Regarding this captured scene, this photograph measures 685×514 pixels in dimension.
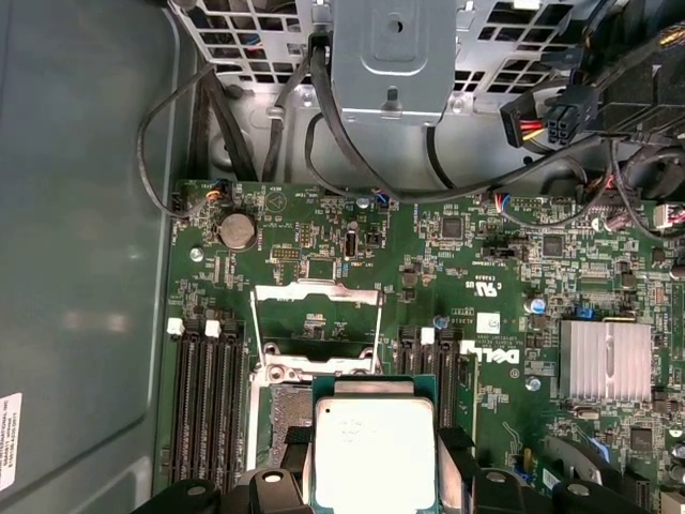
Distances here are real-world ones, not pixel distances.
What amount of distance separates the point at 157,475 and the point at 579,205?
28.3 cm

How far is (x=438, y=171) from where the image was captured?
248 millimetres

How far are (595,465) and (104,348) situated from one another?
21.6cm

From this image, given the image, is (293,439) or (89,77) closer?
(293,439)

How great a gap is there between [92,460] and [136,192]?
12.4cm

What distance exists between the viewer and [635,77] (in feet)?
0.56

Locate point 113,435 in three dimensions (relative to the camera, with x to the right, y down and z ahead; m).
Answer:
(-0.109, 0.082, 0.199)

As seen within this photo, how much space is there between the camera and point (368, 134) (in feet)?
0.85

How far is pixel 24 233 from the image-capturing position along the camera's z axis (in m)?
0.14

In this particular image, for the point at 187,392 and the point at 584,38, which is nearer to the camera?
the point at 584,38

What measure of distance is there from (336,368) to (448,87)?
0.506ft

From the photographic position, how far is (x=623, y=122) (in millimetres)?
189

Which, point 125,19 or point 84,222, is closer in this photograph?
point 84,222

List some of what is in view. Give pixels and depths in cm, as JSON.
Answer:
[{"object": "cpu cover", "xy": [318, 310], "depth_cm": 24.1}]

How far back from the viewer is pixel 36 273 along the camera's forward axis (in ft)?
0.47

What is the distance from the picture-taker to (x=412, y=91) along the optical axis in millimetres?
164

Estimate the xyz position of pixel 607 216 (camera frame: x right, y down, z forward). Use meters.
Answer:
(0.152, -0.026, 0.241)

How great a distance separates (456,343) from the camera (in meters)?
0.23
